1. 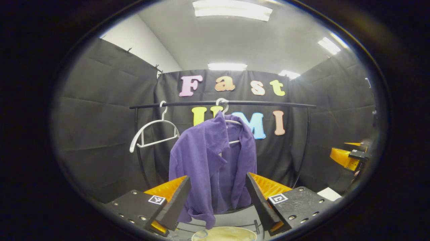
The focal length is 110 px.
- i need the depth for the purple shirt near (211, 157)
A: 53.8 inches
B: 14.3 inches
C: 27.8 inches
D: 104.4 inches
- B: 14.3 inches
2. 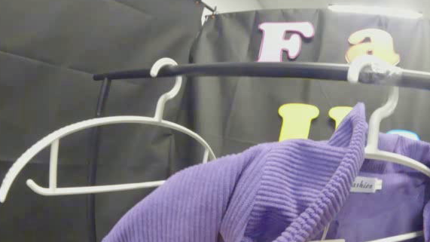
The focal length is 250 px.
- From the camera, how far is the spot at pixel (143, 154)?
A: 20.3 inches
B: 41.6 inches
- B: 41.6 inches
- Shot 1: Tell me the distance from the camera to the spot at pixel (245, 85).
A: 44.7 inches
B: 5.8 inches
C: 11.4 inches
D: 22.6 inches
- A: 44.7 inches
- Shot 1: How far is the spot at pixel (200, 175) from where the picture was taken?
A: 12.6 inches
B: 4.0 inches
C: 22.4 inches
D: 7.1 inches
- A: 12.6 inches
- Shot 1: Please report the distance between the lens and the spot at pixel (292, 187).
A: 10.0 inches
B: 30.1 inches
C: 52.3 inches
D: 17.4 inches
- B: 30.1 inches
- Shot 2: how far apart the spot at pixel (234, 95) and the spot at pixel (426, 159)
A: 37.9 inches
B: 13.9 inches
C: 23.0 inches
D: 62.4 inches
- A: 37.9 inches
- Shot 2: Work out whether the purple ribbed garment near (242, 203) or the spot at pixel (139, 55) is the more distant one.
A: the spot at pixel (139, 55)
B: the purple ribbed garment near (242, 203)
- A: the spot at pixel (139, 55)
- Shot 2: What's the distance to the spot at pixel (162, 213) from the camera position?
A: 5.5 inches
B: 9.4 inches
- A: 5.5 inches
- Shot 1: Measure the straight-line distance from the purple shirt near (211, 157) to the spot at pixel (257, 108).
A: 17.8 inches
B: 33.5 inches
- B: 33.5 inches
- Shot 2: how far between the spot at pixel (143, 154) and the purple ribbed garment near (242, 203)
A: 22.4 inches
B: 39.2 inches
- B: 39.2 inches
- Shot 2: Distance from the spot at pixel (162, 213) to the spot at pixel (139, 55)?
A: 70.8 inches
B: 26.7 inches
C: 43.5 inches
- C: 43.5 inches
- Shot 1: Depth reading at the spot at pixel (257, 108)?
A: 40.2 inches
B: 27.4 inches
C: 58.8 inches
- A: 40.2 inches
